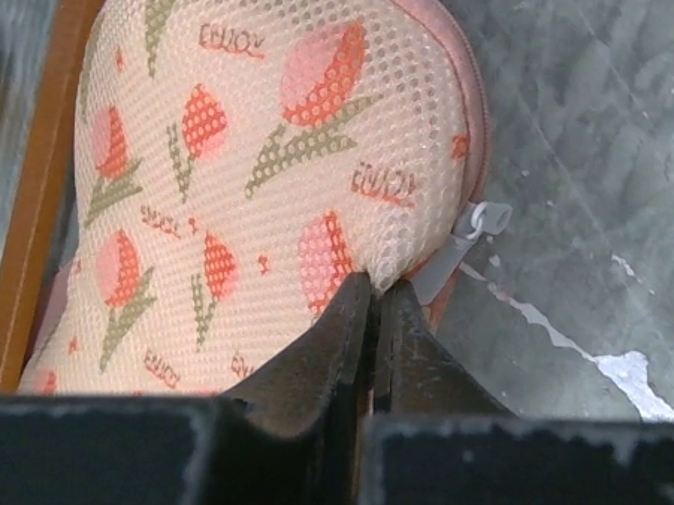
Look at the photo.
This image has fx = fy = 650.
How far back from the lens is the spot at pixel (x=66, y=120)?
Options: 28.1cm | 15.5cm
28.1cm
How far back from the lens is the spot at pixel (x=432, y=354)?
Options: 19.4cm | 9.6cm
9.6cm
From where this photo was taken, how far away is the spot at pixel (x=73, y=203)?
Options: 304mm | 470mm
304mm
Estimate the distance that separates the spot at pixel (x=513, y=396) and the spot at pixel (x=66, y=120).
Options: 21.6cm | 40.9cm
21.6cm
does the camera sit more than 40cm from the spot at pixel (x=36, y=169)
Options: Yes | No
No
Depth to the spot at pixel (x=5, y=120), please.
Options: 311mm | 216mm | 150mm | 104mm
311mm
